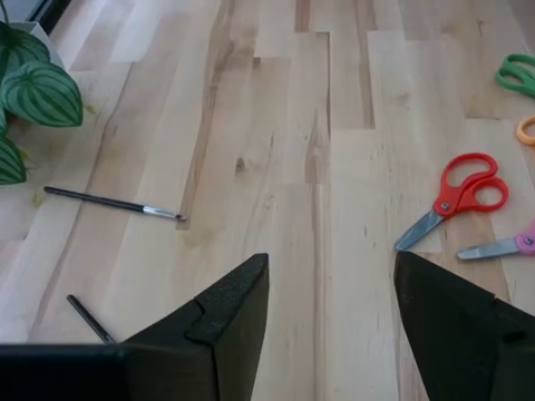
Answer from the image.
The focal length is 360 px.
Q1. What three-part shift, in the hand's frame, reaches the plant at column 1, row 77 (centimeters)?
A1. 26.8 to the left / 5.3 up / 22.8 forward

